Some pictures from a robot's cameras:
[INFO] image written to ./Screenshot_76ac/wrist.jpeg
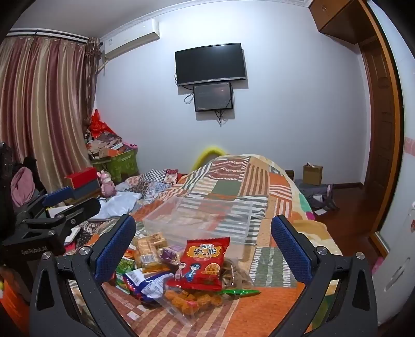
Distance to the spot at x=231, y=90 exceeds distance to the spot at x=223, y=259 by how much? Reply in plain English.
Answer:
Just about 1.225 m.
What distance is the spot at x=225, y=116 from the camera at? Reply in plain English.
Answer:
It's about 1.633 m away.
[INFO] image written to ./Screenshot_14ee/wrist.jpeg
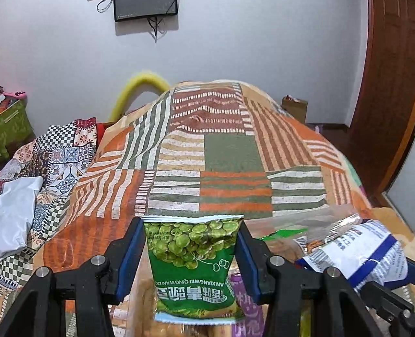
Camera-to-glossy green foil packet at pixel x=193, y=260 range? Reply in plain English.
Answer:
Depth: 0.101 m.
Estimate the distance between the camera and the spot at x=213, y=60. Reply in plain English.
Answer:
1.279 m.
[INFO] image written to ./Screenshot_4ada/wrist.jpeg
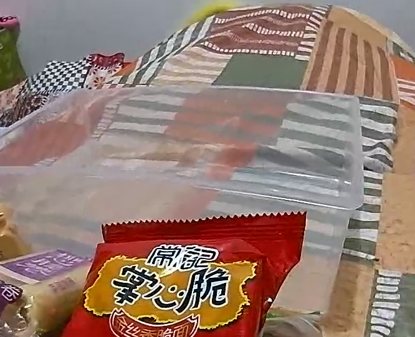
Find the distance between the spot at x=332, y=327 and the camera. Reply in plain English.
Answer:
Roughly 0.179 m from the viewpoint.
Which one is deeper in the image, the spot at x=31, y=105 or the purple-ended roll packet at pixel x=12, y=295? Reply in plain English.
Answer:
The spot at x=31, y=105 is more distant.
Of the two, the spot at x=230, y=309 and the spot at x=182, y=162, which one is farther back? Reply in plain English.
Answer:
Looks like the spot at x=182, y=162.
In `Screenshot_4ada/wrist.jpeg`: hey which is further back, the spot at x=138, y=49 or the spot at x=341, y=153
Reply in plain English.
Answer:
The spot at x=138, y=49 is the more distant one.
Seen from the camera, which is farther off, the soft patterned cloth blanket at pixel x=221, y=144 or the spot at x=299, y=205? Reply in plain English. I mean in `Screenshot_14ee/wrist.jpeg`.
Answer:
The soft patterned cloth blanket at pixel x=221, y=144 is the more distant one.
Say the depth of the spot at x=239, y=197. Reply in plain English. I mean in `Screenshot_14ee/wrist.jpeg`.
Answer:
Estimated at 0.308 m.
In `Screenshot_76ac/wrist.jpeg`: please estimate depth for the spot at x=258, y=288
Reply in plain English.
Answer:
It's about 0.225 m away.
